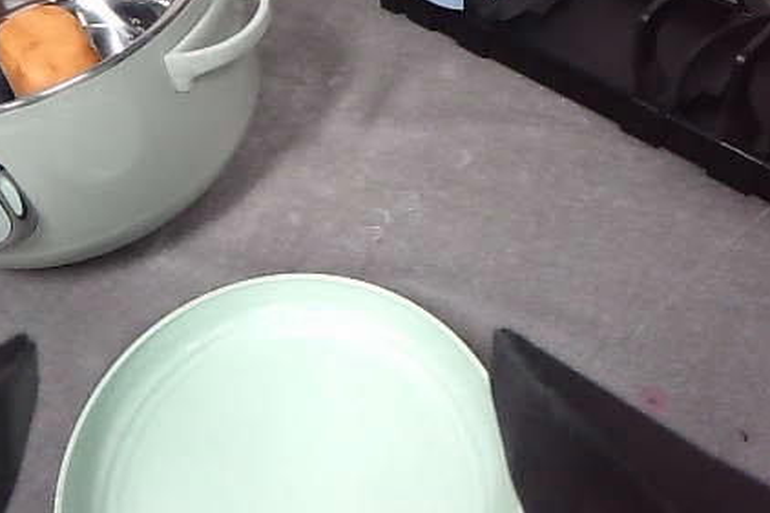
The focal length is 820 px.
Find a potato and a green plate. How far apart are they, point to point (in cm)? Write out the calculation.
Potato: at (44, 50), depth ~ 46.6 cm
Green plate: at (291, 448), depth ~ 37.8 cm
Offset in the image plane ~ 23.7 cm
Depth offset = 46.6 - 37.8 = 8.8 cm
Total distance = sqrt(offset in the image plane**2 + depth offset**2) = sqrt(23.7**2 + 8.8**2) = 25.3 cm
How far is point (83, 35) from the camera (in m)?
0.483
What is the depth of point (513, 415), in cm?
11.5
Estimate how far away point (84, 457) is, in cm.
37.8
